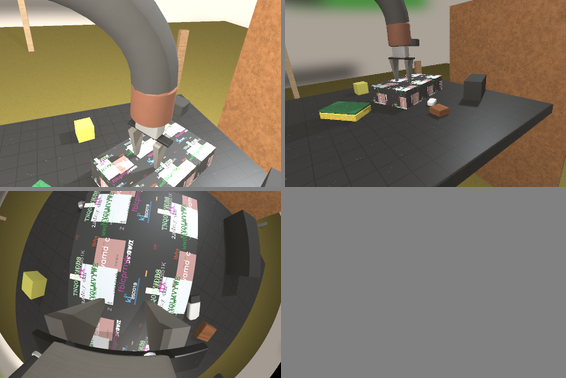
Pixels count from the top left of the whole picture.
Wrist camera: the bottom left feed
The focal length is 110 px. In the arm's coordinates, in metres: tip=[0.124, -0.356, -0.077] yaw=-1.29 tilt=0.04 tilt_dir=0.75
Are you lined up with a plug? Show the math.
Plug: pixel (193, 307)
Where the gripper would land: (124, 302)
Error right in the image ≈ 0.113 m
Error up in the image ≈ -0.025 m
Image right, in the arm's axes = (cos(yaw), sin(yaw)) = (cos(-1.29), sin(-1.29)) = (0.277, -0.961)
Image up, in the arm's axes = (-sin(yaw), cos(yaw)) = (0.961, 0.277)
Move = error right × image right + error up × image up = 0.113 × (0.277, -0.961) + (-0.025) × (0.961, 0.277) = (0.007, -0.116) m
Goal = tip + move = (0.124, -0.356) + (0.007, -0.116) = (0.131, -0.472) m
Distance to move = √(0.007² + (-0.116)²) = 0.116 m
Lined up (within 0.02 m)? 0.116 ≥ 0.02, so no
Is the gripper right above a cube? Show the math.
Cube: pixel (33, 284)
Where the gripper would land: (124, 302)
Error right in the image ≈ -0.182 m
Error up in the image ≈ 0.006 m
Image right, in the arm's axes = (cos(yaw), sin(yaw)) = (cos(-1.29), sin(-1.29)) = (0.277, -0.961)
Image up, in the arm's axes = (-sin(yaw), cos(yaw)) = (0.961, 0.277)
Move = error right × image right + error up × image up = -0.182 × (0.277, -0.961) + 0.006 × (0.961, 0.277) = (-0.045, 0.177) m
Goal = tip + move = (0.124, -0.356) + (-0.045, 0.177) = (0.079, -0.179) m
Distance to move = √((-0.045)² + 0.177²) = 0.183 m
Lined up (within 0.02 m)? 0.183 ≥ 0.02, so no
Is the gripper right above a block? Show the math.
Block: pixel (205, 331)
Where the gripper would land: (124, 302)
Error right in the image ≈ 0.154 m
Error up in the image ≈ -0.082 m
Image right, in the arm's axes = (cos(yaw), sin(yaw)) = (cos(-1.29), sin(-1.29)) = (0.277, -0.961)
Image up, in the arm's axes = (-sin(yaw), cos(yaw)) = (0.961, 0.277)
Move = error right × image right + error up × image up = 0.154 × (0.277, -0.961) + (-0.082) × (0.961, 0.277) = (-0.036, -0.171) m
Goal = tip + move = (0.124, -0.356) + (-0.036, -0.171) = (0.088, -0.527) m
Distance to move = √((-0.036)² + (-0.171)²) = 0.175 m
Lined up (within 0.02 m)? 0.175 ≥ 0.02, so no
